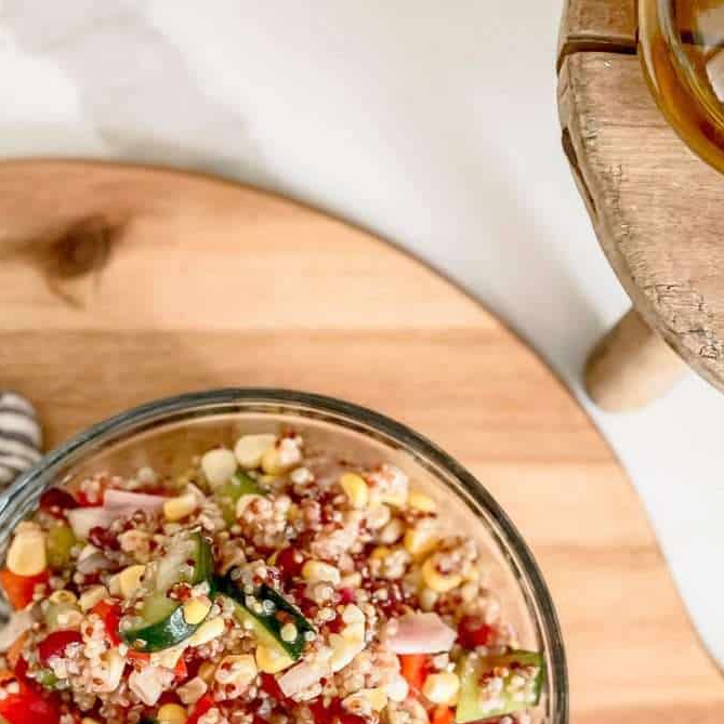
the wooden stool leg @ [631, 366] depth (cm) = 48.9
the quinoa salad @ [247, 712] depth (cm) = 42.3
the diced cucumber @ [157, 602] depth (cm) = 40.8
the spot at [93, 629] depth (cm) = 41.2
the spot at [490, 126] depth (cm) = 53.0
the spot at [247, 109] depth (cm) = 53.3
